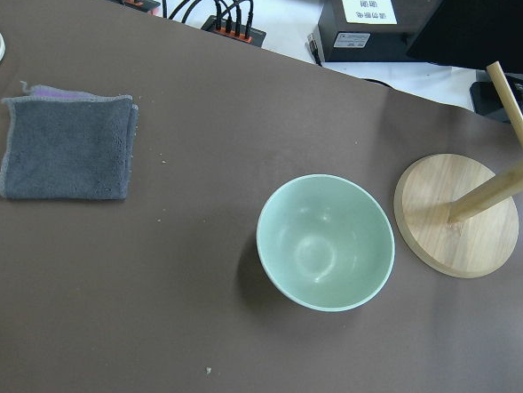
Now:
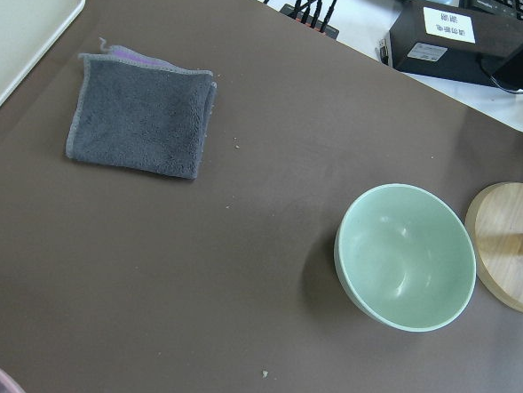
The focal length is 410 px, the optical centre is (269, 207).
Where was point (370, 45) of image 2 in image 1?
[300, 41]
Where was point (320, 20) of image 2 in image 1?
[243, 25]
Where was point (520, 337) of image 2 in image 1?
[458, 301]
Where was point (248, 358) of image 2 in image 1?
[191, 358]
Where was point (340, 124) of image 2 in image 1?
[262, 124]
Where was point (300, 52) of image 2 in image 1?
[217, 62]
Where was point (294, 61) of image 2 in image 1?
[212, 72]
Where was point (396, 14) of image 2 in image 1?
[321, 7]
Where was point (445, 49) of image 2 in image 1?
[368, 34]
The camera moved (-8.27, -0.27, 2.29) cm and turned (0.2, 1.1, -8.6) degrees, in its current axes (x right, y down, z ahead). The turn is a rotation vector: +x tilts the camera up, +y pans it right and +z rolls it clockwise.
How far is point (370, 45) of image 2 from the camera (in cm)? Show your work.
In image 1: (300, 41)
Lens distortion: small
Without the rotation = (300, 41) rotated by (-0.2, -1.1, 8.6) degrees = (316, 49)
Parallax in x = 316 − 370 = -54 px
Pixels from centre = 316 − 269 = 47 px
Depth = (focal length × move right − pixels from centre × move ahead) ÷ parallax = (410 × (-8.27) − 47 × 2.29) ÷ (-54) = (-3390.7 − 107.63) ÷ (-54) = -3498.33 ÷ (-54) = 64.8 cm
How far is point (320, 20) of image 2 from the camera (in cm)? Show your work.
In image 1: (243, 25)
Lens distortion: small
Without the rotation = (243, 25) rotated by (-0.2, -1.1, 8.6) degrees = (263, 24)
Parallax in x = 263 − 320 = -57 px
Pixels from centre = 263 − 269 = -6 px
Depth = (focal length × move right − pixels from centre × move ahead) ÷ parallax = (410 × (-8.27) − (-6) × 2.29) ÷ (-57) = (-3390.7 − (-13.74)) ÷ (-57) = -3376.96 ÷ (-57) = 59.2 cm
